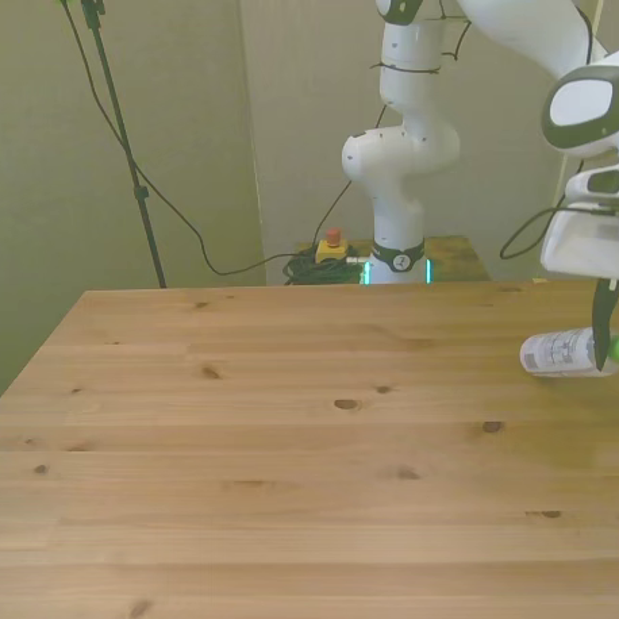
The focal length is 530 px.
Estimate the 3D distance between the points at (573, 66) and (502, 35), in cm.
10.0
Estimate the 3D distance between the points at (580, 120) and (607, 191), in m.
0.086
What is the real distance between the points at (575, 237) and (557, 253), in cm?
2.3
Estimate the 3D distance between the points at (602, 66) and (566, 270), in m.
0.213
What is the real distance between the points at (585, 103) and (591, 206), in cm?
10.9
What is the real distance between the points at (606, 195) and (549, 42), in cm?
28.3
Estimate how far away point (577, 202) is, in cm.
55.3
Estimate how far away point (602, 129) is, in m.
0.538
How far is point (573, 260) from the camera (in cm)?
55.6
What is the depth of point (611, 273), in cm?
54.9
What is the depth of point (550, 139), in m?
0.593
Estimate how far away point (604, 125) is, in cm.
53.4
